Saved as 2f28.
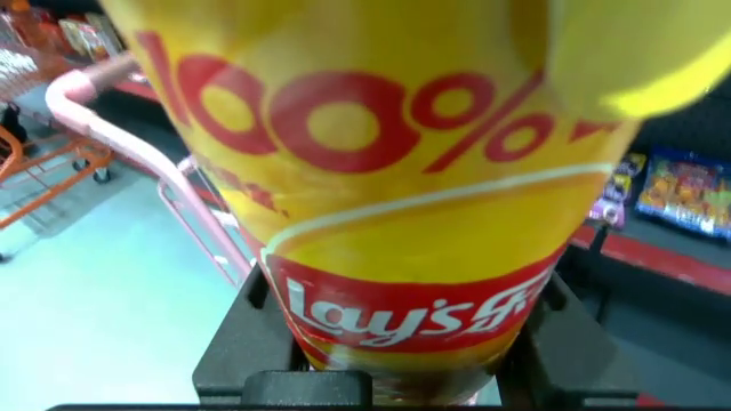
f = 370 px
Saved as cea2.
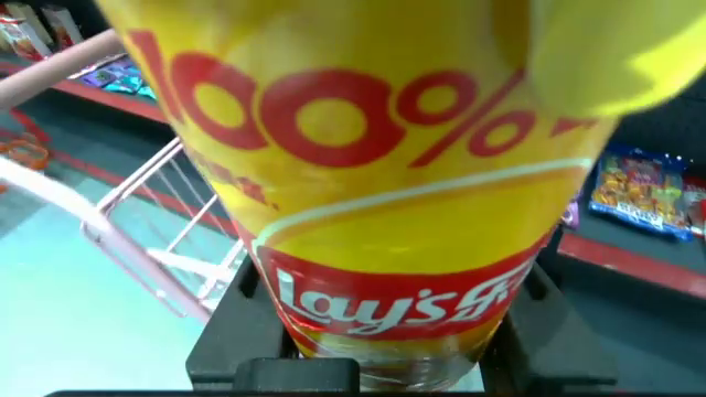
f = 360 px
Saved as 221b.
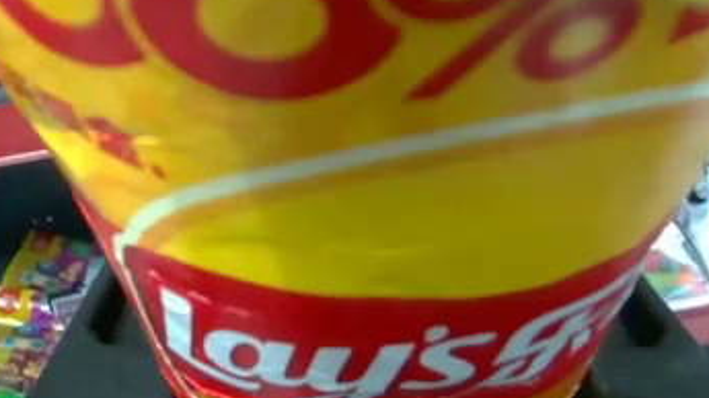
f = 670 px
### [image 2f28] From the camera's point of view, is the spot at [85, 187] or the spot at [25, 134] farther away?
the spot at [25, 134]

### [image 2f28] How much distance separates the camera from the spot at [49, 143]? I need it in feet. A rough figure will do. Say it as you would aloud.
seven feet

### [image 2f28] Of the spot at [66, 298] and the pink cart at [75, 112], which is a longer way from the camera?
the spot at [66, 298]

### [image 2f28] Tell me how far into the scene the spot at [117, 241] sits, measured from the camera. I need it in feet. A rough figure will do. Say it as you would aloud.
five feet

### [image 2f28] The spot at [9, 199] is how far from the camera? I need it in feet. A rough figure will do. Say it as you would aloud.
six feet

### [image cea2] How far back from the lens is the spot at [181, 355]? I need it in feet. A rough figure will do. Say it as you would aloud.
three feet

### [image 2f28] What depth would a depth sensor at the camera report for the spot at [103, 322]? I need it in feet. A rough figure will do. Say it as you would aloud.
four feet

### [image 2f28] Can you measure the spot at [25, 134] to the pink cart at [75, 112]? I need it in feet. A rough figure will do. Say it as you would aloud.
eight feet

